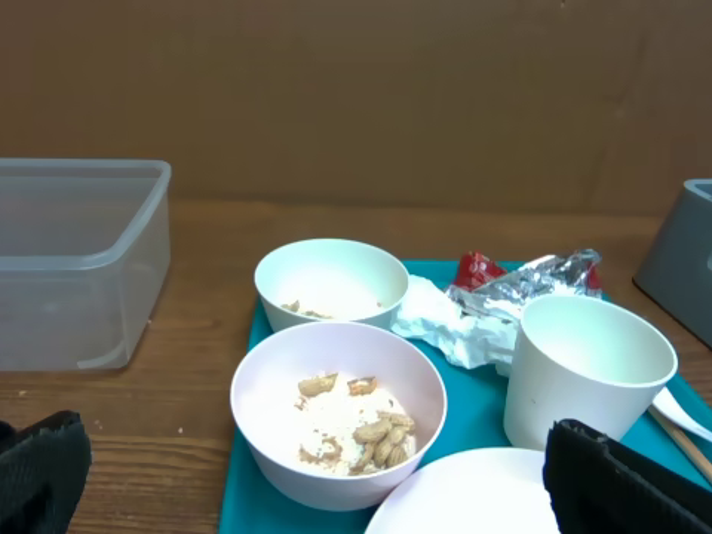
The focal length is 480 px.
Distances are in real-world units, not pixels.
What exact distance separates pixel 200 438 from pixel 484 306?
0.753ft

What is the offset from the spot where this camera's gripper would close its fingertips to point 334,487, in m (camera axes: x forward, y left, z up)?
(0.127, 0.002, -0.068)

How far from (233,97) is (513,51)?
0.314 meters

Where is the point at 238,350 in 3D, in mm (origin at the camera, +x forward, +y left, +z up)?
(363, 91, -64)

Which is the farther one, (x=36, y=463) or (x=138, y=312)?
(x=138, y=312)

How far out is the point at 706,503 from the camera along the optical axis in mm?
66

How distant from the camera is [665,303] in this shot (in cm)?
45.7

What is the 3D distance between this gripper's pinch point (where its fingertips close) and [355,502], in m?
0.162

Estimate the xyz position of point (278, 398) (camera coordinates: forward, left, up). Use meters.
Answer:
(0.302, 0.050, -0.083)

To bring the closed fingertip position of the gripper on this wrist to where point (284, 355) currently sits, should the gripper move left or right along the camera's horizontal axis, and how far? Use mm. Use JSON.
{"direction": "left", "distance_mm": 38}

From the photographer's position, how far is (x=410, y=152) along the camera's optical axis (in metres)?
0.585

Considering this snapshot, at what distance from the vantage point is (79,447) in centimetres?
8.9

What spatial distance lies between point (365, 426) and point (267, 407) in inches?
2.41

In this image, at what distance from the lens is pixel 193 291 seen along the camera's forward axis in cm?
42.7

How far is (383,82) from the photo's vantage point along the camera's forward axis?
544 mm

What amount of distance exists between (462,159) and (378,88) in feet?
0.436

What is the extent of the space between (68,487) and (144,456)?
215 mm

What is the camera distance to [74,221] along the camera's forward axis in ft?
1.422

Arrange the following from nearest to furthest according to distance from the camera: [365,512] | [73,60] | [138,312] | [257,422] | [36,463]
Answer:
[36,463], [365,512], [257,422], [138,312], [73,60]

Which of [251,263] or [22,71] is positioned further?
[22,71]

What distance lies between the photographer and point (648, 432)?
32.3 cm

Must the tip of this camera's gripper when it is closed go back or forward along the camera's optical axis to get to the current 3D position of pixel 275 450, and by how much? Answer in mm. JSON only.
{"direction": "forward", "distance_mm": 180}

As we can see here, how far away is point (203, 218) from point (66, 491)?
1.654ft

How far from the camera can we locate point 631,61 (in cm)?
55.4

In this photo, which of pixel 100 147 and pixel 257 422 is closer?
pixel 257 422

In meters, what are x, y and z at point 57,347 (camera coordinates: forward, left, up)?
(0.312, 0.204, -0.055)

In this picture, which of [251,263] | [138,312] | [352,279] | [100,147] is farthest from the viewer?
[100,147]
